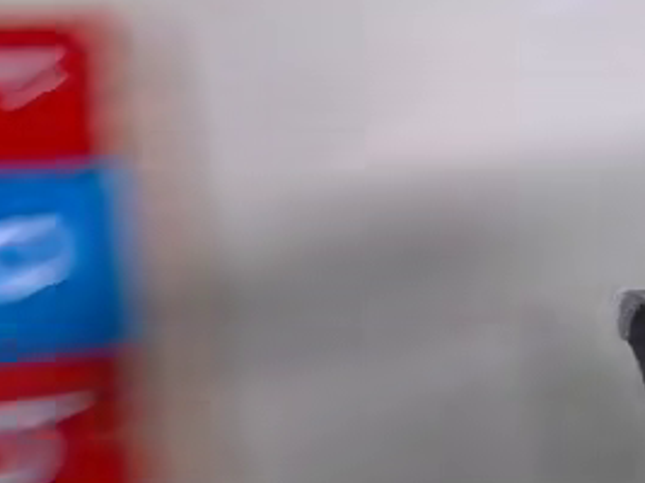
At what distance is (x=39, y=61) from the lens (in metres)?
0.151

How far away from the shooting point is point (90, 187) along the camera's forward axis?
141 millimetres

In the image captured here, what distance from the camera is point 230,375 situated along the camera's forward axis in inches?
5.22

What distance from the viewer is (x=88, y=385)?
12.5 cm

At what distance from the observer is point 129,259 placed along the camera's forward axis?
0.138m

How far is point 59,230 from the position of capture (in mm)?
136

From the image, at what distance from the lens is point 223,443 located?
12.7 centimetres

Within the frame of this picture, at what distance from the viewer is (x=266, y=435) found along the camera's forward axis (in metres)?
0.129

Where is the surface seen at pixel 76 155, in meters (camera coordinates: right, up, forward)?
(-0.038, 0.013, 0.143)

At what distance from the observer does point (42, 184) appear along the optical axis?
0.139 metres
